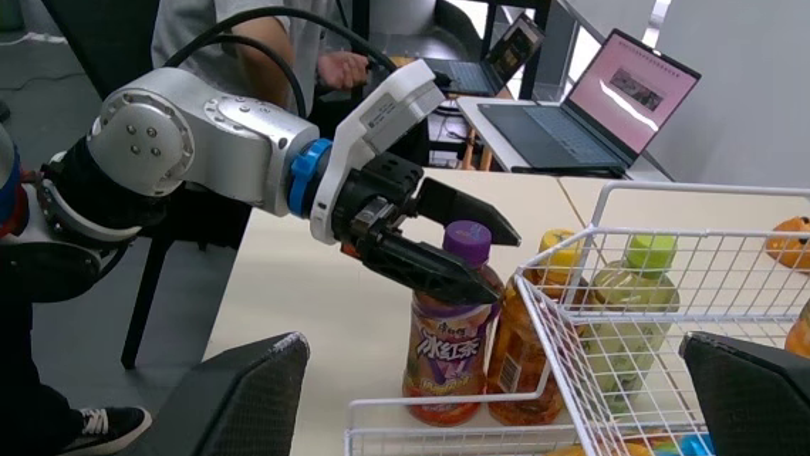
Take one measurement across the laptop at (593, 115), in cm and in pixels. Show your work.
Real size ≈ 35.3 cm
Endpoints: (523, 156), (684, 65)
Size in the image = √((684 − 523)² + (156 − 65)²) = 185 px
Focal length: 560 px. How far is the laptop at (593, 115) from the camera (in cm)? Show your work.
Depth = focal length × real size / size in the image = 560 × 35.3 / 185 = 106.9 cm
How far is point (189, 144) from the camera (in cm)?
31.3
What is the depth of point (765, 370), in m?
0.079
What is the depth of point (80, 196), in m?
0.328
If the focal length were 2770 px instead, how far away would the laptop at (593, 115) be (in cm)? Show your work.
Depth = focal length × real size / size in the image = 2770 × 35.3 / 185 = 528.5 cm
